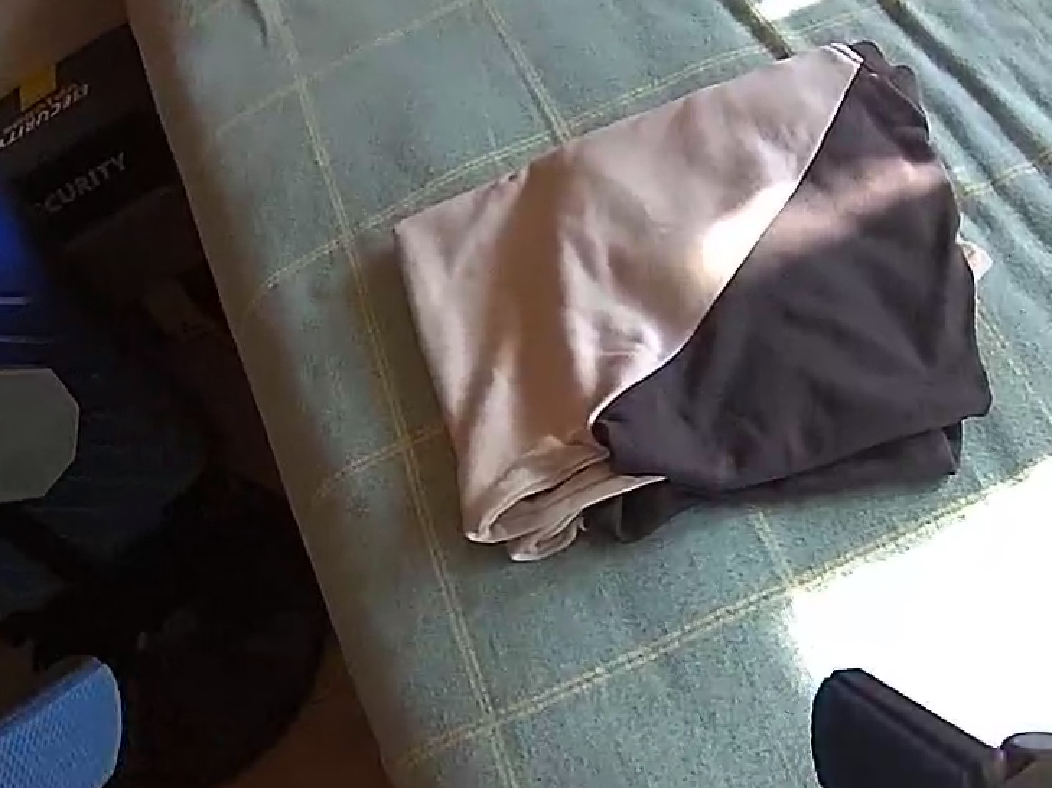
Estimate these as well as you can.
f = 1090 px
**Bucketing x into two bins where bin 0 is the right half, which does the part of the garment located at 719,295 fall in, column 1 or column 0?**
column 0

**To centre the garment located at 719,295 by extending the frame, which side should I extend, right or left?**
right

